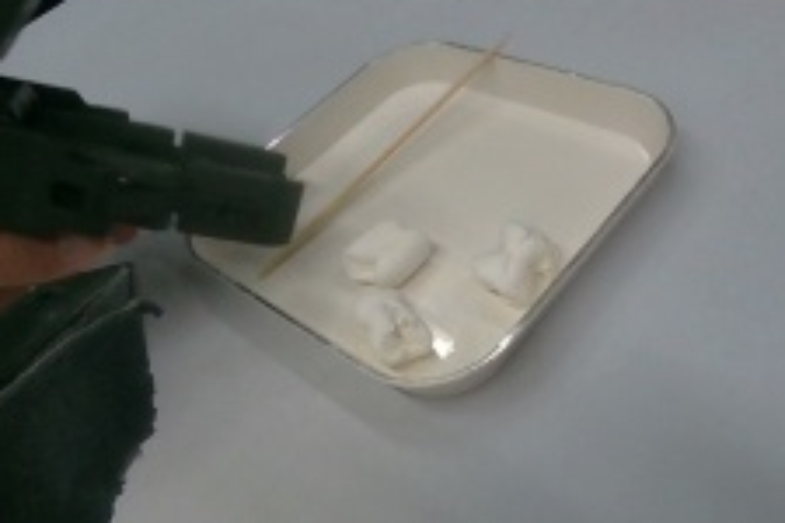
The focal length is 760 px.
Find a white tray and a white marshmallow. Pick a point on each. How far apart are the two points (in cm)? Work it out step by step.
White tray: at (542, 151), depth ~ 30.3 cm
White marshmallow: at (395, 329), depth ~ 24.5 cm
Difference across the image ~ 8.6 cm
Depth difference = 30.3 - 24.5 = 5.8 cm
Distance = sqrt(difference across the image**2 + depth difference**2) = sqrt(8.6**2 + 5.8**2) = 10.4 cm
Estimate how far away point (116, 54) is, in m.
0.47
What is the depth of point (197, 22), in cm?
46.9
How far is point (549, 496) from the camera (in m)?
0.21
